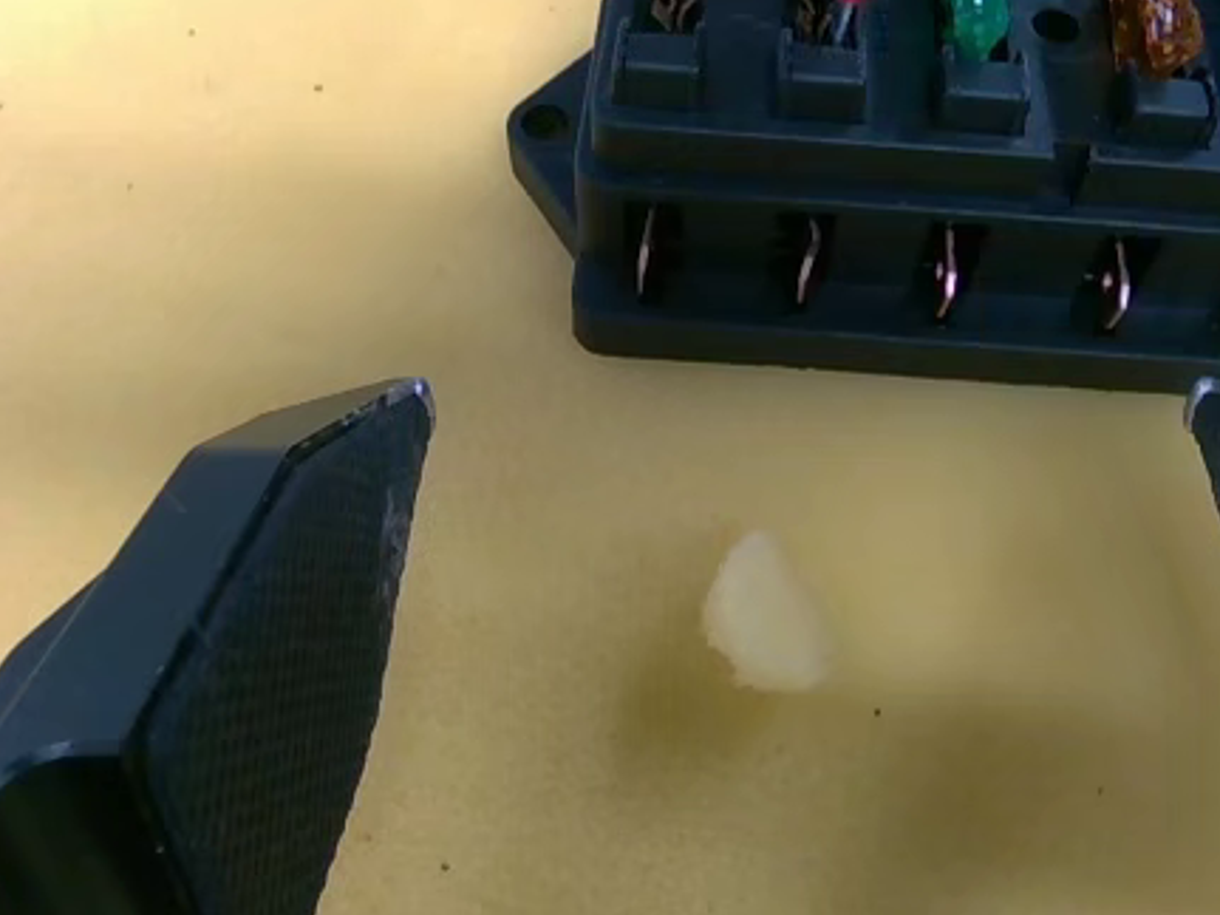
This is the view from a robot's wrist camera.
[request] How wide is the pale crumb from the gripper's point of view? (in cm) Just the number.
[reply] 1.1
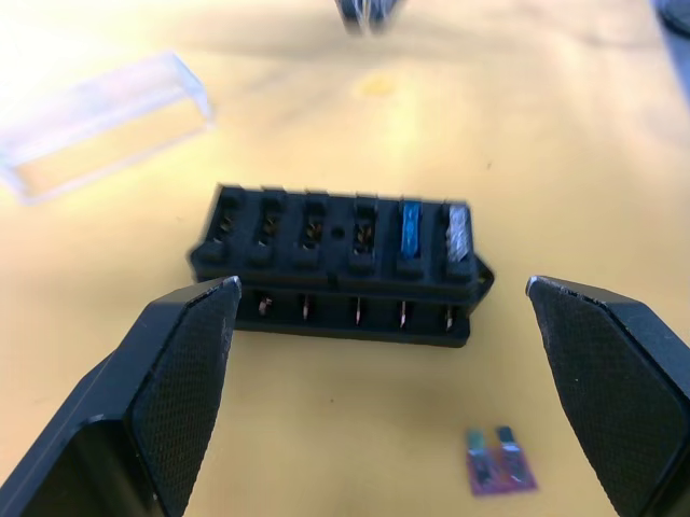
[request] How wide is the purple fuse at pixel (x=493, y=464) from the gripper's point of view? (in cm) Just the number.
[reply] 1.7
